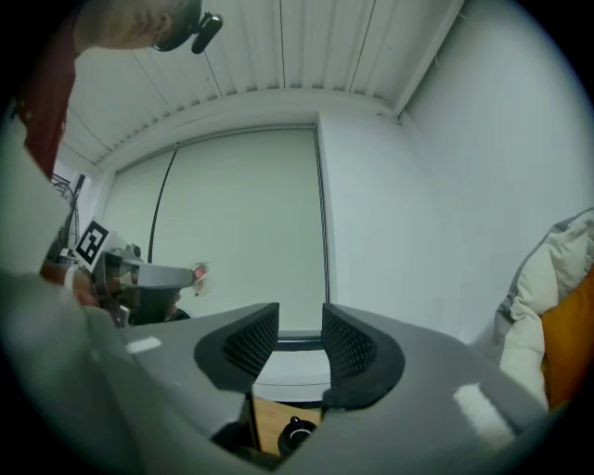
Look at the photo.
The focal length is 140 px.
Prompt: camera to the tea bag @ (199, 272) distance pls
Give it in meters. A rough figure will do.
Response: 0.17 m

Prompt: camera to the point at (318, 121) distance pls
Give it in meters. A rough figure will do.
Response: 1.19 m

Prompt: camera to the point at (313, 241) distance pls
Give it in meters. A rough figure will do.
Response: 1.07 m

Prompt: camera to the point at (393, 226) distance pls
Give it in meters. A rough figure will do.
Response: 0.89 m

